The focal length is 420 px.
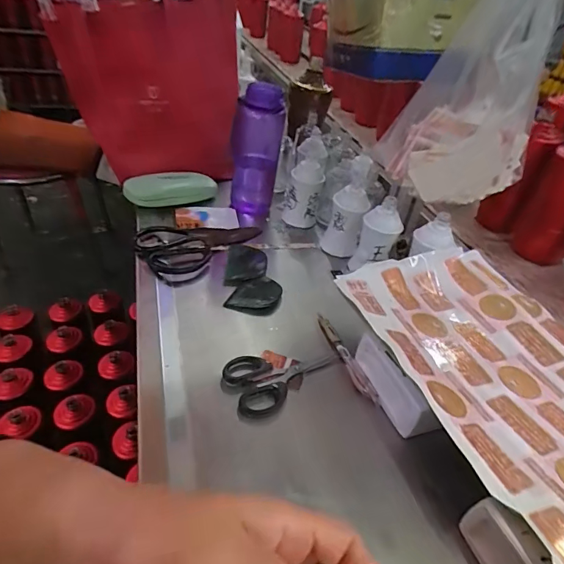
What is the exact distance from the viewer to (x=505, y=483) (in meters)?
0.314

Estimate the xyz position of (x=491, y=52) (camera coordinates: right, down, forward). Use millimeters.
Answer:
(212, -233, 421)

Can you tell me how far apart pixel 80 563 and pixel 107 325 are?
87.3 centimetres

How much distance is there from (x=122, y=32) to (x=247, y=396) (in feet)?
1.564

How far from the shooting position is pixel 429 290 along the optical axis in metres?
0.517

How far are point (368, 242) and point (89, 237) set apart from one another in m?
1.415

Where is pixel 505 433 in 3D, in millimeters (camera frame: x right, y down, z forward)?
(194, 131, 361)

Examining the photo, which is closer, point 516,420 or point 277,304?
point 516,420

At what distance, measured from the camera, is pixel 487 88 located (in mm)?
450

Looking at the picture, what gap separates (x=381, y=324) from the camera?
0.439m

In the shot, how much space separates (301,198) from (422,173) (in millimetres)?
216

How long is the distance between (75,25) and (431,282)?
60.1cm

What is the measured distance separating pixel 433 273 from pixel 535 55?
249 mm

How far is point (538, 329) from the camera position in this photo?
471 millimetres

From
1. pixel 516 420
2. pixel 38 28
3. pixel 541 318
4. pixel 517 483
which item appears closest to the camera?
pixel 517 483

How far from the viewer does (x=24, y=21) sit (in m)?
1.894

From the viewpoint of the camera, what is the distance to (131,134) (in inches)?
27.65

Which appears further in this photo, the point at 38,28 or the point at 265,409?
the point at 38,28

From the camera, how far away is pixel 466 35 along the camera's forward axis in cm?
42.7

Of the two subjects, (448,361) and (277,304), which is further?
(277,304)

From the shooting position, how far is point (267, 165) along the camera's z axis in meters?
0.693

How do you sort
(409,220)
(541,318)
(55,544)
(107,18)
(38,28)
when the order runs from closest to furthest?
(55,544), (541,318), (107,18), (409,220), (38,28)

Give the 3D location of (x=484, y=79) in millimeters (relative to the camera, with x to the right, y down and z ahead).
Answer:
(217, -217, 445)
